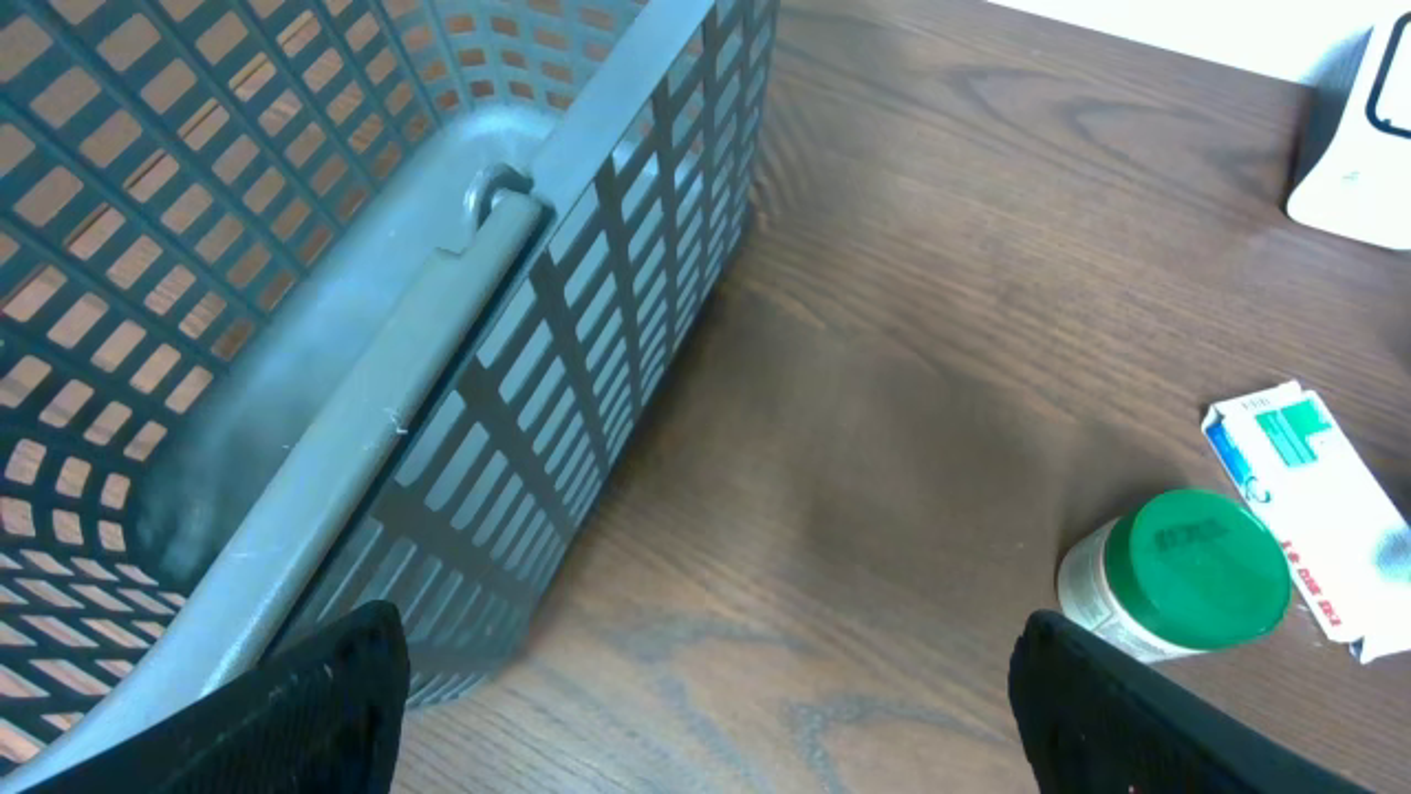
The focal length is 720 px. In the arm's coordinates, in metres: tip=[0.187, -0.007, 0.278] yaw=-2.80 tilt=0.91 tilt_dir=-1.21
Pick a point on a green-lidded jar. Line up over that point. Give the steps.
Green-lidded jar: at (1173, 581)
Going straight down, the gripper lands at: (715, 722)
Gap right in the picture ≈ 0.191 m
Gap up in the picture ≈ 0.052 m
Picture right, in the arm's axes = (cos(yaw), sin(yaw)) = (cos(-2.80), sin(-2.80)) = (-0.942, -0.335)
Picture up, in the arm's axes = (-sin(yaw), cos(yaw)) = (0.335, -0.942)
Move = gap right × picture right + gap up × picture up = 0.191 × (-0.942, -0.335) + 0.052 × (0.335, -0.942) = (-0.163, -0.113) m
New position = tip + move = (0.187, -0.007) + (-0.163, -0.113) = (0.024, -0.120) m
Length of the move = √((-0.163)² + (-0.113)²) = 0.198 m
Already lined up (within 0.02 m)? 0.198 ≥ 0.02, so no
